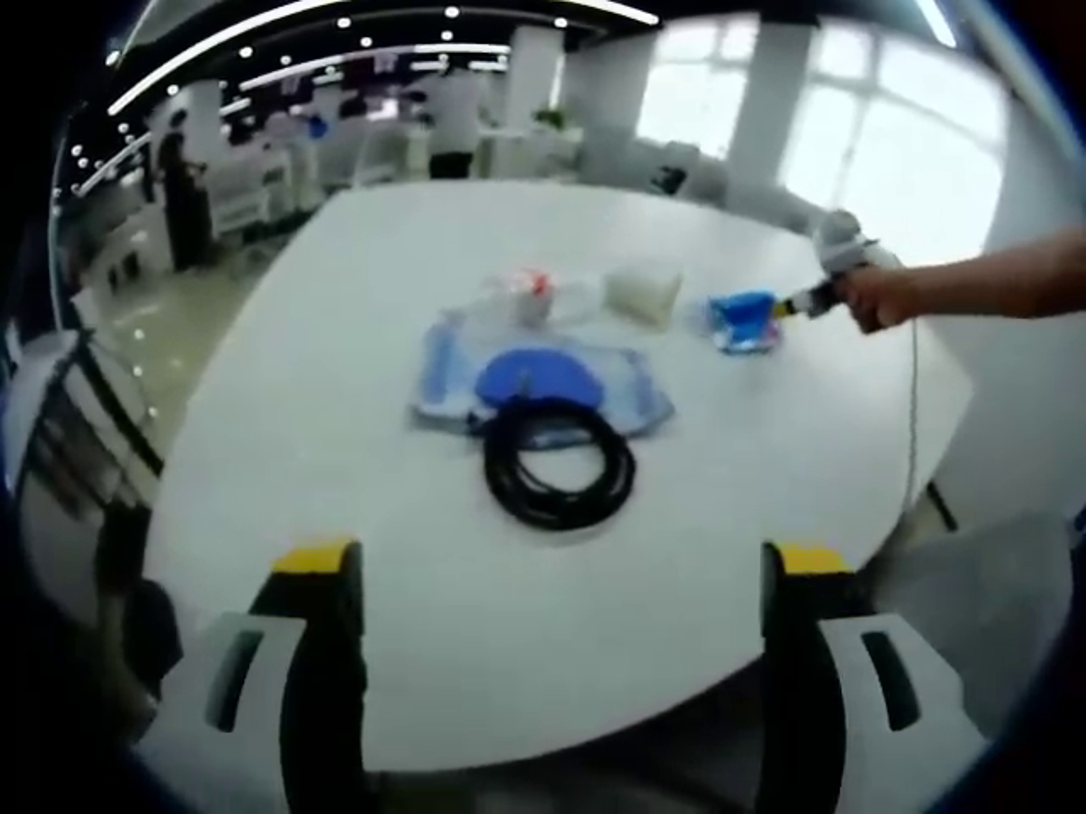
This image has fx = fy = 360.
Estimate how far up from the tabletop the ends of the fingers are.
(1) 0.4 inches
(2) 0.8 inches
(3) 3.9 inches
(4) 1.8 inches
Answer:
(3) 3.9 inches
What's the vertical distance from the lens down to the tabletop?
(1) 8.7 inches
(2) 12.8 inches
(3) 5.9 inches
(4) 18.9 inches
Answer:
(1) 8.7 inches
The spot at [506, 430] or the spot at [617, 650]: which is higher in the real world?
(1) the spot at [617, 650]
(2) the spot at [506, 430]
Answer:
(2) the spot at [506, 430]
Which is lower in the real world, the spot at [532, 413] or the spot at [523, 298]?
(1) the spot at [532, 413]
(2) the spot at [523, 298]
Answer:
(1) the spot at [532, 413]
